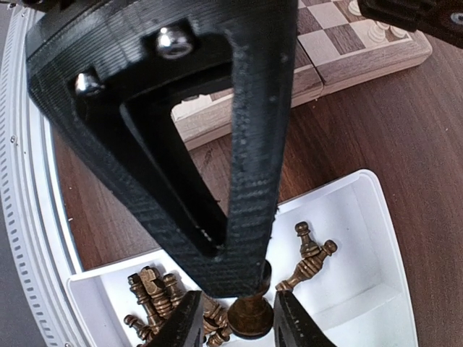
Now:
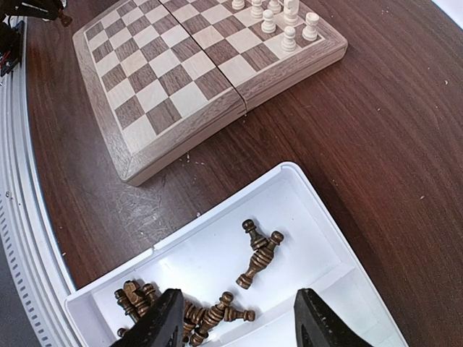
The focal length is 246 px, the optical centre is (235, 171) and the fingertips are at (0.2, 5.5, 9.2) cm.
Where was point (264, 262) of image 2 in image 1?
[311, 272]
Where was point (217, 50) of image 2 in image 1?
[297, 17]
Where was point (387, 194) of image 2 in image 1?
[437, 220]
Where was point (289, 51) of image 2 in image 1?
[376, 42]
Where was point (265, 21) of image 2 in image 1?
[353, 1]
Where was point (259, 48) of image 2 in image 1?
[344, 29]
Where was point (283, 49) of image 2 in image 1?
[371, 38]
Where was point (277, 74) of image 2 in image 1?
[362, 64]
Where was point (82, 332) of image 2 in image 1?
[82, 312]
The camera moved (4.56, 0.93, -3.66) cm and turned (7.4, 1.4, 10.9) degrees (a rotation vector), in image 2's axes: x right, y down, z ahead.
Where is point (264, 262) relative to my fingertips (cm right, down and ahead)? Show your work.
In image 1: (311, 272)
Lens distortion: too large to triangulate
Estimated depth ≈ 19.7 cm
Right of the camera ≈ 2.5 cm
Down from the camera ≈ 7.7 cm
Offset = (right, down, depth) - fingertips = (2.5, 7.7, 19.7) - (0.2, 5.5, 9.2) = (2.3, 2.2, 10.5) cm
Would the fingertips close on that exact spot? no
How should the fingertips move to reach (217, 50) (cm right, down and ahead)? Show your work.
In image 1: (297, 17)
Lens distortion: too large to triangulate
Estimated depth ≈ 24.3 cm
Right of the camera ≈ -1.9 cm
Down from the camera ≈ -13.1 cm
Offset = (right, down, depth) - fingertips = (-1.9, -13.1, 24.3) - (0.2, 5.5, 9.2) = (-2.1, -18.6, 15.1) cm
Would the fingertips close on that exact spot? no
